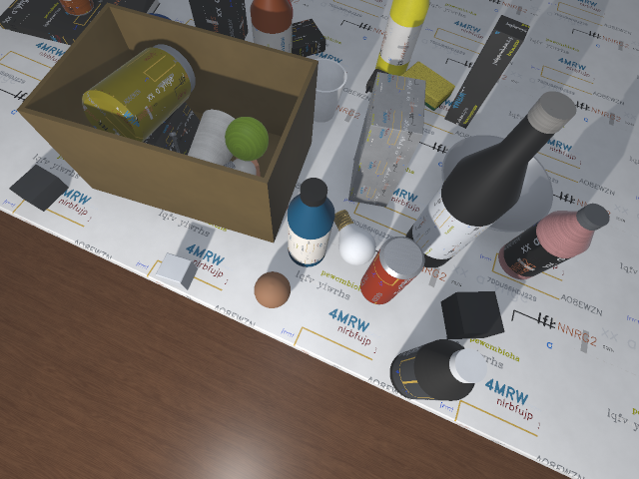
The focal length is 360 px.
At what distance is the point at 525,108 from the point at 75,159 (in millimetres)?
776

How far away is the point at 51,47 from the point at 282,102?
48.4cm

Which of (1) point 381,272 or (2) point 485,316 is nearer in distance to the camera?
(1) point 381,272

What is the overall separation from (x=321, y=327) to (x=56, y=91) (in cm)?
45.5

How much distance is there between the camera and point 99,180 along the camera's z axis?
0.524 meters

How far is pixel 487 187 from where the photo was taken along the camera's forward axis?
1.198 ft

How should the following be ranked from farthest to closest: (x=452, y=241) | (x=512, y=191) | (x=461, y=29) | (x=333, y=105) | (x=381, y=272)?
(x=461, y=29) > (x=333, y=105) > (x=452, y=241) > (x=381, y=272) > (x=512, y=191)

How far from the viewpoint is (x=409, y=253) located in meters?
0.413

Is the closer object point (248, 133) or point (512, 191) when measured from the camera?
point (512, 191)

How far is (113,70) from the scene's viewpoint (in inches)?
20.72

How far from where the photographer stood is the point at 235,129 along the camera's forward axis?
1.575 ft

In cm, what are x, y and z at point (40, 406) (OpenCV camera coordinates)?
(-97.4, 58.4, 125.2)

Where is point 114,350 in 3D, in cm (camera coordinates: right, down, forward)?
(-76.7, 41.6, 134.1)

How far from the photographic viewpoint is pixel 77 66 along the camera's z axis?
0.463 m

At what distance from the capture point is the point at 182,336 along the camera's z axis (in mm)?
1378

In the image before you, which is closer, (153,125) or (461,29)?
(153,125)

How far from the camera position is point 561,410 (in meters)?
0.485

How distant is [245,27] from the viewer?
0.703m

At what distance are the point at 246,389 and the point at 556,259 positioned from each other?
115.6 centimetres

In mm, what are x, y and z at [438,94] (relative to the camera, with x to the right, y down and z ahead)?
(220, -268, 663)

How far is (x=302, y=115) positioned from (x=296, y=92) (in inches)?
2.98

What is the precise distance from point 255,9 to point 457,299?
0.528 meters

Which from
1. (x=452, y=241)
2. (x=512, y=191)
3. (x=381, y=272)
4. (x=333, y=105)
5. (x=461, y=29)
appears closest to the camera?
(x=512, y=191)
